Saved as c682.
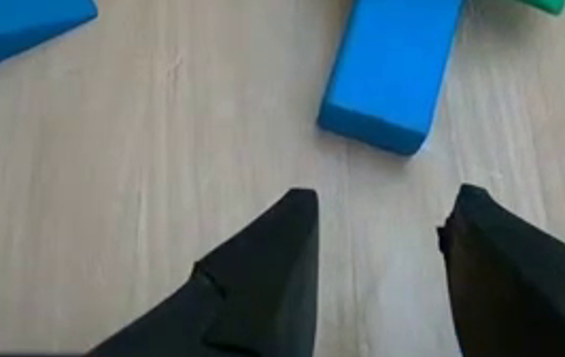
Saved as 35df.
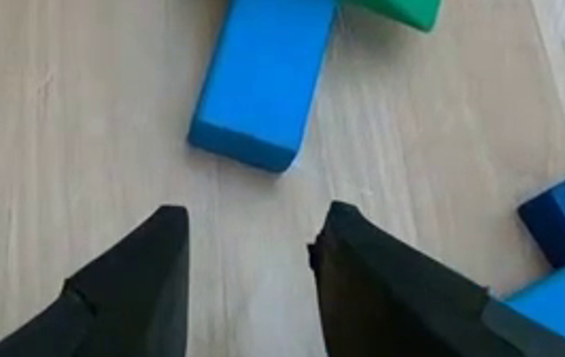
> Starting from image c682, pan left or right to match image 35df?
right
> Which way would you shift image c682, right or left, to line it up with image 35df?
left
